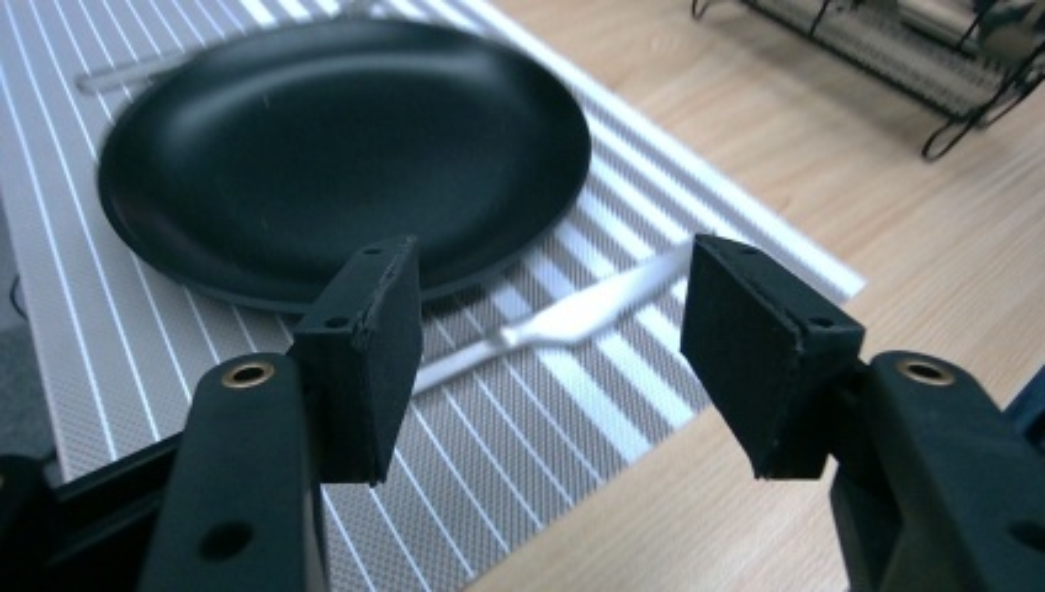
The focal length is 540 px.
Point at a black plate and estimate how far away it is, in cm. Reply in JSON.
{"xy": [343, 134], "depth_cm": 27.2}
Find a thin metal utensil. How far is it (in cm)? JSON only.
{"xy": [560, 326], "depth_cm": 21.2}
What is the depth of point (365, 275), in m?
0.091
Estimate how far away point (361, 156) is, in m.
0.263
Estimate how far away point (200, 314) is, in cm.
20.4
